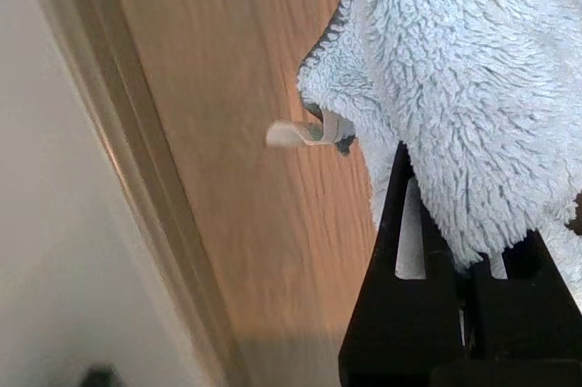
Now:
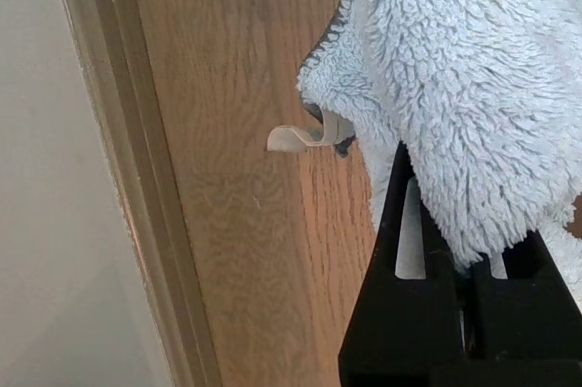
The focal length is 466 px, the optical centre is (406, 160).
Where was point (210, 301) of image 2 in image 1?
[205, 229]
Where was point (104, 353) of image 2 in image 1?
[101, 284]
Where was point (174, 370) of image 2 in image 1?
[173, 294]
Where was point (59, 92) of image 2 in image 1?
[10, 12]
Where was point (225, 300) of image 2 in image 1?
[220, 227]
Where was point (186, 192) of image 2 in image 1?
[169, 119]
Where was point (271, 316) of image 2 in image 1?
[267, 242]
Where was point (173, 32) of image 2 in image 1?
out of view
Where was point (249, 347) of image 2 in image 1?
[248, 271]
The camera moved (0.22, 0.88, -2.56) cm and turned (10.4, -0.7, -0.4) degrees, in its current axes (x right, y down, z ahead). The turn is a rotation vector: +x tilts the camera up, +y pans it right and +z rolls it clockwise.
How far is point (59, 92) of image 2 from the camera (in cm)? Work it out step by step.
In image 1: (10, 12)
Lens distortion: too large to triangulate
Estimated depth: about 36.7 cm
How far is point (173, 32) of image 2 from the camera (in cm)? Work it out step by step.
In image 1: out of view, so can't triangulate
Estimated depth: about 43.6 cm
